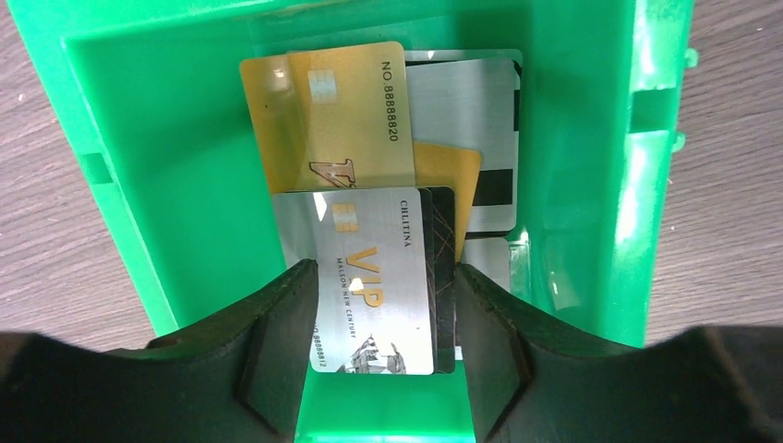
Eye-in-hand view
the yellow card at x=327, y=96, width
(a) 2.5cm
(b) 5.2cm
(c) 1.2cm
(b) 5.2cm

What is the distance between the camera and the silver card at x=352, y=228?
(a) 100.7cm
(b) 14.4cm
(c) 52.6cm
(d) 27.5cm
(b) 14.4cm

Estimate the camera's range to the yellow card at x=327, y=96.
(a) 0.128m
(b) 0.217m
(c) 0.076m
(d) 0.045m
(a) 0.128m

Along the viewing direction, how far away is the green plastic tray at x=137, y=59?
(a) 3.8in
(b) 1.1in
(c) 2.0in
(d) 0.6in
(a) 3.8in

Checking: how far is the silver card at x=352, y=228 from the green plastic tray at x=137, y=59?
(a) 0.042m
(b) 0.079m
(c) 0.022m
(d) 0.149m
(b) 0.079m

